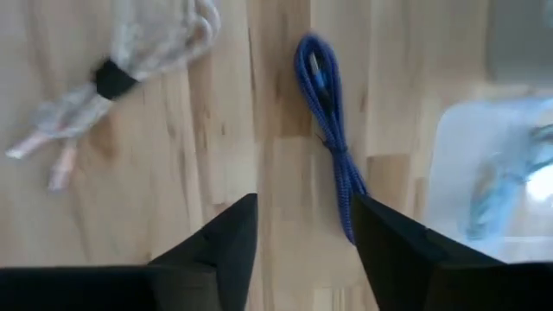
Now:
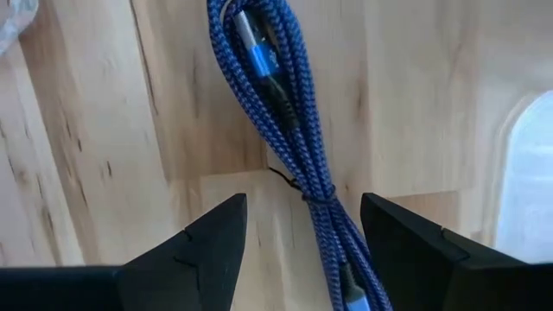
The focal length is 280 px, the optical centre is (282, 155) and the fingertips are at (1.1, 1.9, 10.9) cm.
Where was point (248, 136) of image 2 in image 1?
[303, 117]
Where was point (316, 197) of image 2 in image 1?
[339, 149]
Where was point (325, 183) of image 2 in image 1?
[343, 143]
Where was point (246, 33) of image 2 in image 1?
[314, 65]
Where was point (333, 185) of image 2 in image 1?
[347, 145]
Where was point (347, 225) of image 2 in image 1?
[353, 167]
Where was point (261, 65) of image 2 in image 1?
[319, 81]
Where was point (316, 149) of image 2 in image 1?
[342, 124]
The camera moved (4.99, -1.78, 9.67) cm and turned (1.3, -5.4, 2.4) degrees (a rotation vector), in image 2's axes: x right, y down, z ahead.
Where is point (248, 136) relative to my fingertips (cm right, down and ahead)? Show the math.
Same point in image 1: (303, 117)
Lens distortion: small
With the camera's turn undone = (303, 117) rotated by (-1.3, 5.4, -2.4) degrees = (328, 122)
Disparity in x = 328 - 248 = 80 px
Pixels from centre = 328 - 282 = 46 px
Depth = (focal length · move right - pixels from centre · move ahead) / disparity = (280 · 4.99 - 46 · 9.67) / 80 = (1397.2 - 444.82) / 80 = 952.38 / 80 = 11.9 cm
Right of the camera = (x - centre x) · depth / focal length = (248 - 282) · 11.9 / 280 = -1.4 cm
Down from the camera = (y - centre y) · depth / focal length = (136 - 155) · 11.9 / 280 = -0.8 cm
From the fingertips = (right, down, depth) - fingertips = (-1.4, -0.8, 11.9) - (1.1, 1.9, 10.9) = (-2.5, -2.7, 1.0) cm
If I closed now, would that point be between the fingertips? no
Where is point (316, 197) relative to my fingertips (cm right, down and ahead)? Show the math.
Same point in image 1: (339, 149)
Lens distortion: small
With the camera's turn undone = (339, 149) rotated by (-1.3, 5.4, -2.4) degrees = (367, 152)
Disparity in x = 367 - 316 = 51 px
Pixels from centre = 367 - 282 = 85 px
Depth = (focal length · move right - pixels from centre · move ahead) / disparity = (280 · 4.99 - 85 · 9.67) / 51 = (1397.2 - 821.95) / 51 = 575.25 / 51 = 11.3 cm
Right of the camera = (x - centre x) · depth / focal length = (316 - 282) · 11.3 / 280 = 1.4 cm
Down from the camera = (y - centre y) · depth / focal length = (197 - 155) · 11.3 / 280 = 1.7 cm
From the fingertips = (right, down, depth) - fingertips = (1.4, 1.7, 11.3) - (1.1, 1.9, 10.9) = (0.3, -0.2, 0.4) cm
If I closed now, would that point be between the fingertips? yes
